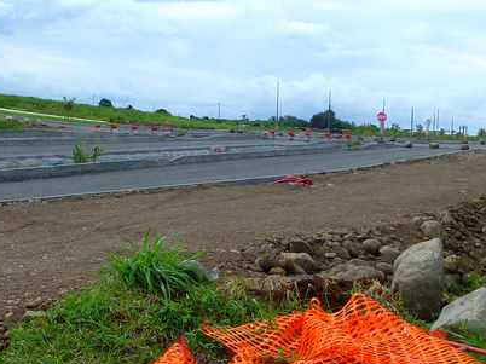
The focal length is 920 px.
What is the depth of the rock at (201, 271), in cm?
658.6
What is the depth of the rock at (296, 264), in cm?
773.0
